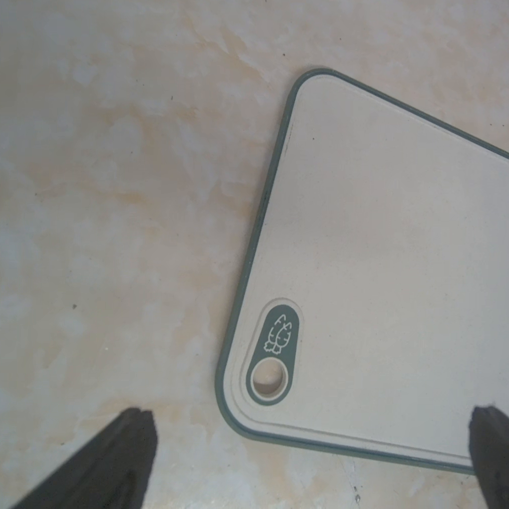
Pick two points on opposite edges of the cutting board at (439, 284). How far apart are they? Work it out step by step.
Physical span ≈ 28.0 cm
Edges: (411, 463), (464, 133)
Span in the image = sqrt((464 - 411)^2 + (463 - 133)^2) = 334 px
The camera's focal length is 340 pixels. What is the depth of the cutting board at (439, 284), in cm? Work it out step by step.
Distance = focal length * physical span / span in the image = 340 * 28.0 / 334 = 28.5 cm
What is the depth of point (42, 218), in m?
0.216
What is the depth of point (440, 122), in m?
0.331
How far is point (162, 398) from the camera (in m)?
0.219
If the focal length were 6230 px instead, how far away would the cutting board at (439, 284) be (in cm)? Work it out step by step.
Distance = focal length * physical span / span in the image = 6230 * 28.0 / 334 = 522.3 cm
